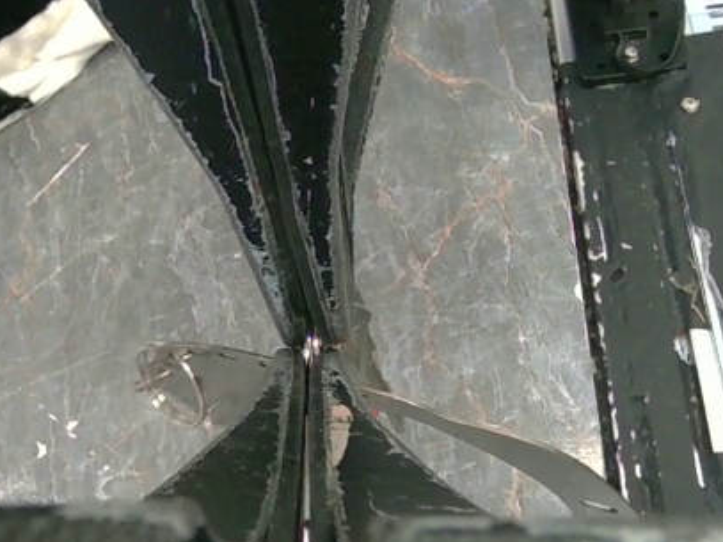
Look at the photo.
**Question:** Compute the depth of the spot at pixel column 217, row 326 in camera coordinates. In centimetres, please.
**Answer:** approximately 50.9 centimetres

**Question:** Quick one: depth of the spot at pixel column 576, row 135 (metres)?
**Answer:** approximately 0.520 metres

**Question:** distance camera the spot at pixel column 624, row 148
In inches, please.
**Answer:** approximately 20.0 inches

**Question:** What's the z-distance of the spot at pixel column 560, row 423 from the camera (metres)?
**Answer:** approximately 0.433 metres

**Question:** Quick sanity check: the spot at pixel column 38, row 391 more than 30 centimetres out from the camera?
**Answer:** yes

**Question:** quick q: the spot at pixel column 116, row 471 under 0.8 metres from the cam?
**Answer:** yes

